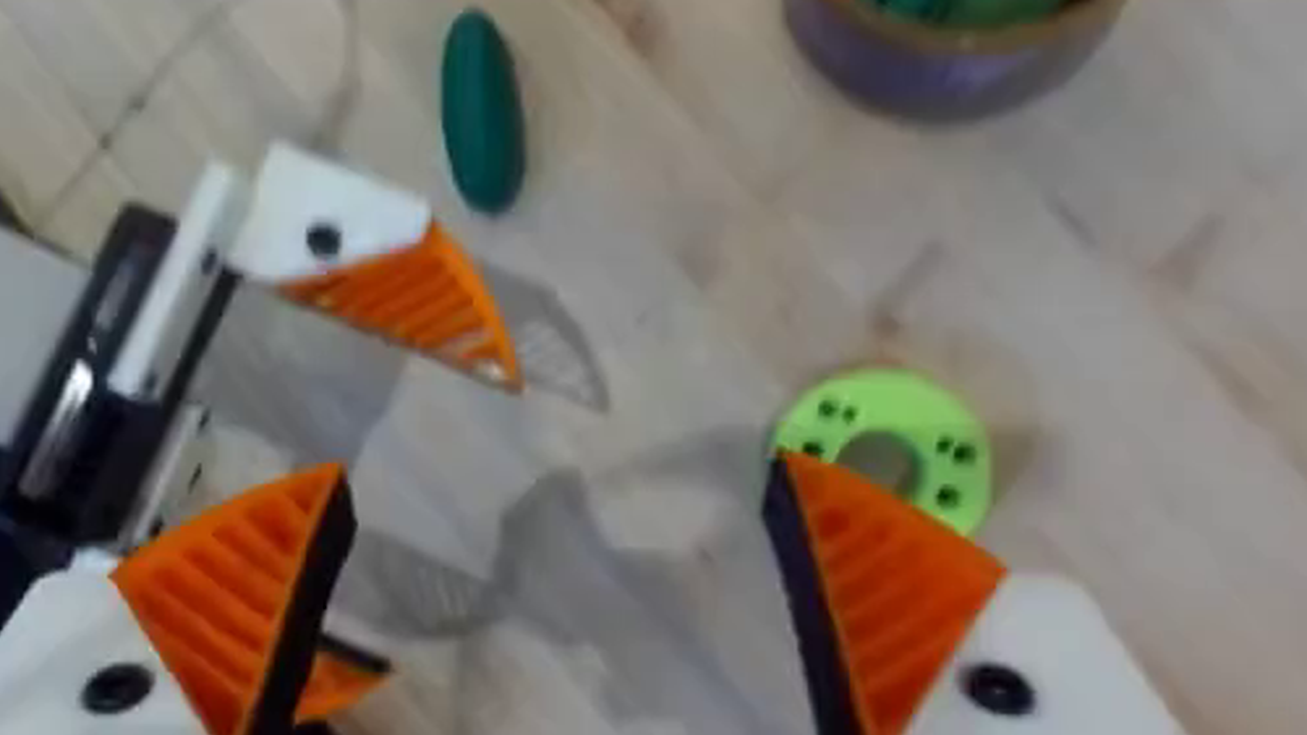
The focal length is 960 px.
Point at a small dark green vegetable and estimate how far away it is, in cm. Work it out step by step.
Location: (482, 105)
Edge pixels: (443, 111), (521, 111)
Size in pixels = 521 - 443 = 78 px
Real size ≈ 3.5 cm
Distance = focal length * real size / size in pixels = 960 * 3.5 / 78 = 43.1 cm
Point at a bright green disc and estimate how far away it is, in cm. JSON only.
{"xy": [882, 451], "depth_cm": 41.4}
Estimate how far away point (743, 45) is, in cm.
42.8
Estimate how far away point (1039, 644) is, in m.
0.109
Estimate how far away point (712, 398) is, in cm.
43.2
